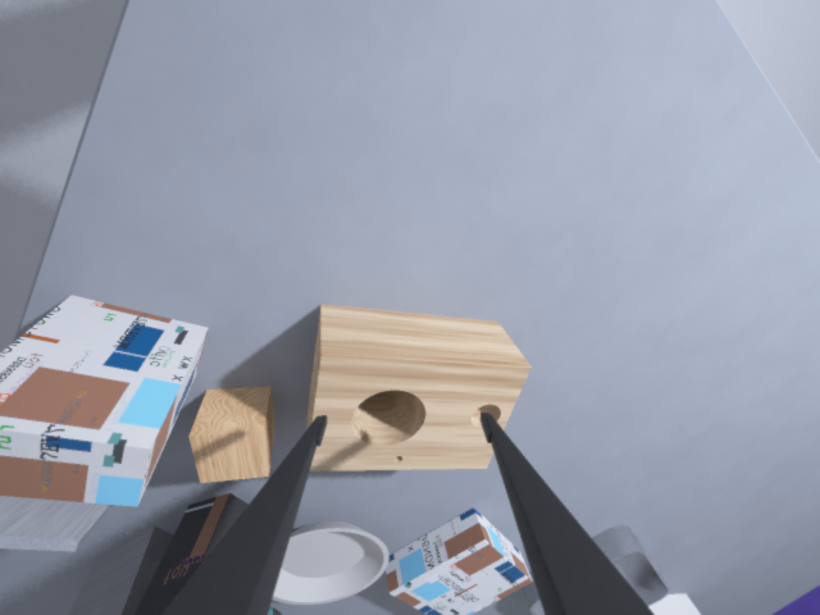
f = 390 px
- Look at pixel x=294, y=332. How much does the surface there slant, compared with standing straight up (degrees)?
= 90
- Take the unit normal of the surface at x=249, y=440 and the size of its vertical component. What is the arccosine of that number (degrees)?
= 0
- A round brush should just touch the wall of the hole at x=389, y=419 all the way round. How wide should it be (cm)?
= 4
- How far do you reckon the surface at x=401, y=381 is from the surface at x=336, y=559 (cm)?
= 25
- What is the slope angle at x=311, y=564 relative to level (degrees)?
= 0
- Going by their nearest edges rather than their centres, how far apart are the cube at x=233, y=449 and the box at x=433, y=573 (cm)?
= 20
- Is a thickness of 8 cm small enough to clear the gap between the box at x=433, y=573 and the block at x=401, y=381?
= yes
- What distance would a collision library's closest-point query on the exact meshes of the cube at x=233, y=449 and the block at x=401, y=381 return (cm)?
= 2
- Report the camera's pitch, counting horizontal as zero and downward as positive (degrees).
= 59
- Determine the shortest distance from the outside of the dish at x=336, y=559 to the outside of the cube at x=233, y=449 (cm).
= 10
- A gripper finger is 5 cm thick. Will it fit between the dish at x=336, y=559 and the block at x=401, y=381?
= yes
